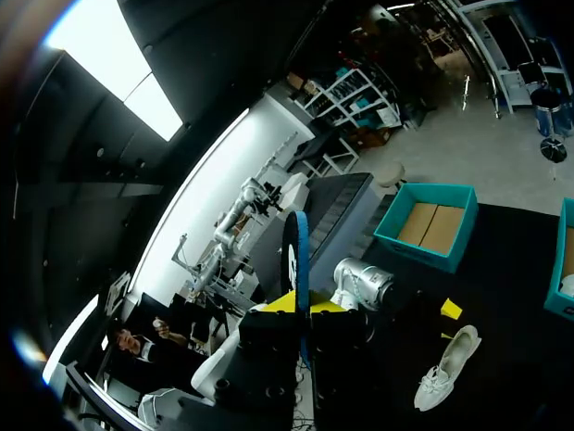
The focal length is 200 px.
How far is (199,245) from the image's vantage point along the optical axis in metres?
4.496

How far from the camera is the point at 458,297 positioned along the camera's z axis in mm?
406

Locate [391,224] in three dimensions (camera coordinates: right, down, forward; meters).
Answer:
(0.469, 0.041, 0.791)

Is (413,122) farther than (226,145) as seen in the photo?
No

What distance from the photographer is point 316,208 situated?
179.8 centimetres

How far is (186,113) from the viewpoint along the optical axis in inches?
133.17

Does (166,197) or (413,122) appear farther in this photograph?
(166,197)

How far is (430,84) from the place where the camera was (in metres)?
2.844

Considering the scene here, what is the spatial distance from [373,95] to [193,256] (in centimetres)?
534.9

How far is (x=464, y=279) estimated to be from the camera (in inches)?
16.60

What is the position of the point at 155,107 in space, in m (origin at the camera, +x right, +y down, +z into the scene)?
(-1.161, -0.919, 1.200)

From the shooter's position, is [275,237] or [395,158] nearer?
[275,237]

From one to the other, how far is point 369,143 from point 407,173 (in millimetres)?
1506

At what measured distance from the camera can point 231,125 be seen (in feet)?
13.890

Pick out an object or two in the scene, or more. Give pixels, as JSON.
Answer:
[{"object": "insole", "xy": [297, 260]}]

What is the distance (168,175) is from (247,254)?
2.768 metres

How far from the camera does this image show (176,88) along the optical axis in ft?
7.871

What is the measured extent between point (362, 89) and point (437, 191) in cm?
298.1
